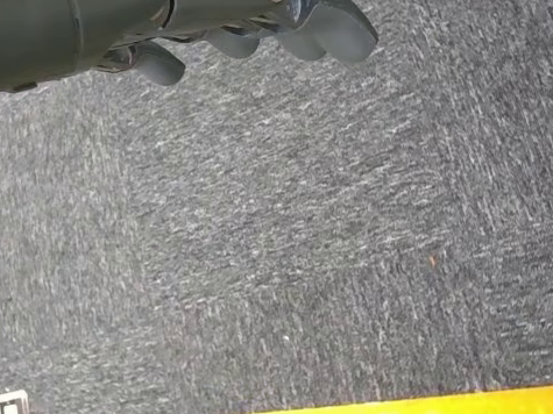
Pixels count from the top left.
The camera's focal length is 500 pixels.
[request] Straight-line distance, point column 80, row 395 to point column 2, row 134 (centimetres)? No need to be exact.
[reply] 57 centimetres
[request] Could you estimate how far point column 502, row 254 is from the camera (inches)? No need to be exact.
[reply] 22 inches
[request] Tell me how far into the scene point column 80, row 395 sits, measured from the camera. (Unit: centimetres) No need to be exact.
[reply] 87 centimetres
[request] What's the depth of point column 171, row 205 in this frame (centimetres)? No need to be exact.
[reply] 80 centimetres
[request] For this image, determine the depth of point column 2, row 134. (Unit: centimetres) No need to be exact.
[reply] 104 centimetres
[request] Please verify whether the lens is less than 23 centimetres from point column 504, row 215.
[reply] No
